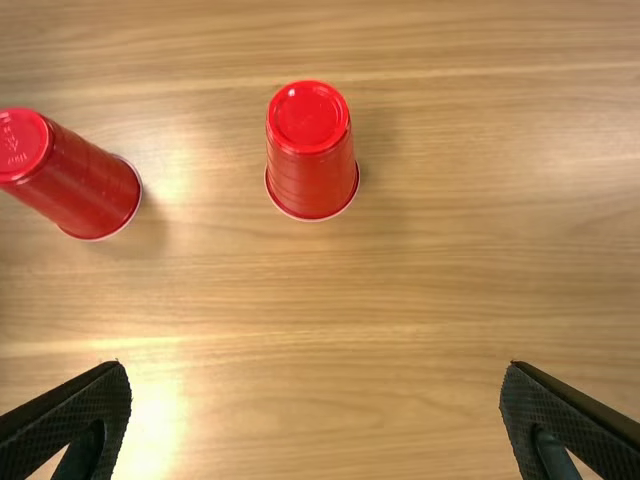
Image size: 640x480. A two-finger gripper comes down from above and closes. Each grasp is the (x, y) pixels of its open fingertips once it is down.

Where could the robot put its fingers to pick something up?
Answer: [[255, 153], [364, 144]]

